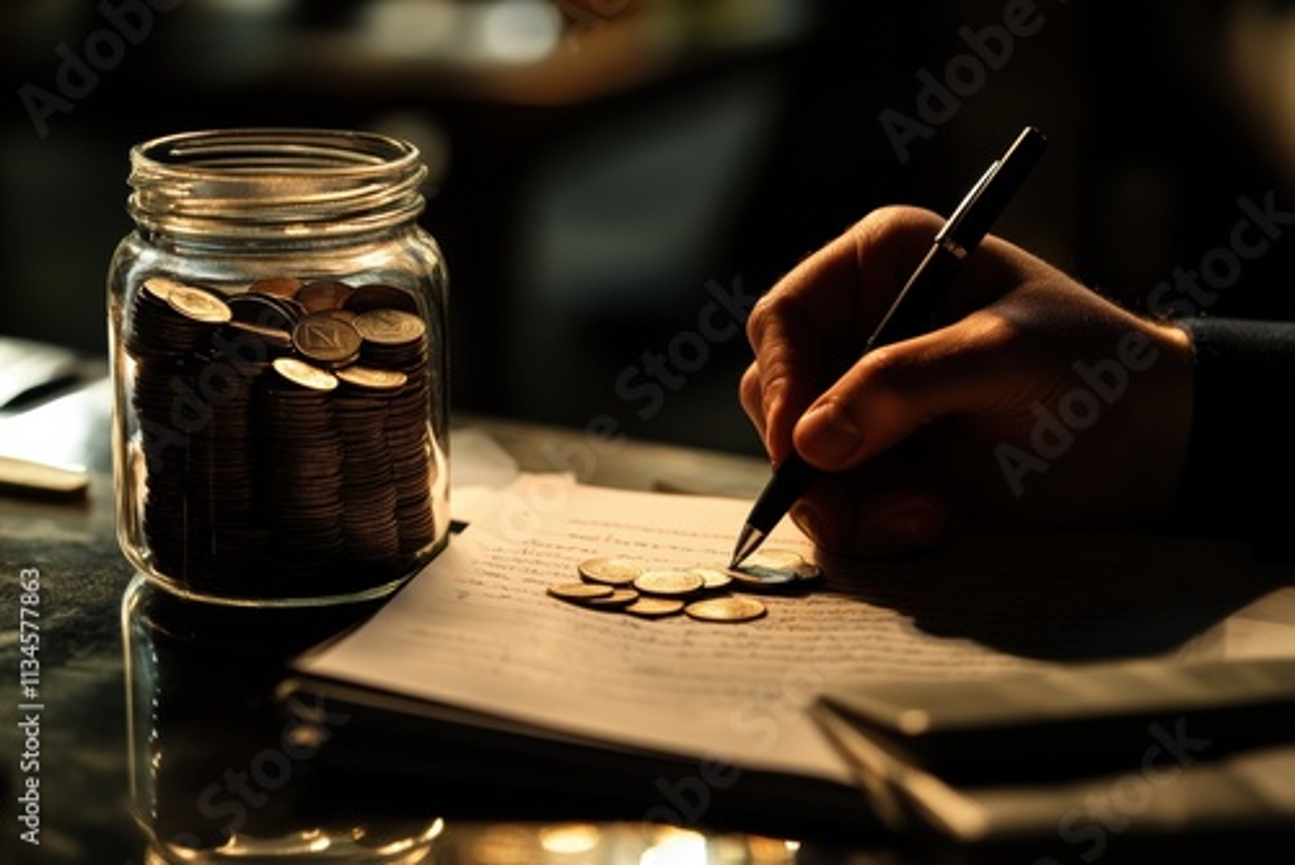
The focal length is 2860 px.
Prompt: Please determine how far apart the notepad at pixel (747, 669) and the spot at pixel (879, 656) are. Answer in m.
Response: Around 0.034 meters

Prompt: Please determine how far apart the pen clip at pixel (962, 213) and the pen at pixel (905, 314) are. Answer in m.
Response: Around 0.031 meters

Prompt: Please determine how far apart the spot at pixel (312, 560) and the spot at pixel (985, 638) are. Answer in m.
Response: Around 0.167 meters

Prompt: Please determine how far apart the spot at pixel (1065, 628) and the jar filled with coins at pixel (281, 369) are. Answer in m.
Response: Around 0.202 meters

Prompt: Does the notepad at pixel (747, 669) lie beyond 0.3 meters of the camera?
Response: Yes

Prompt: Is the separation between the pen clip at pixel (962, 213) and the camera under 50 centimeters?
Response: No

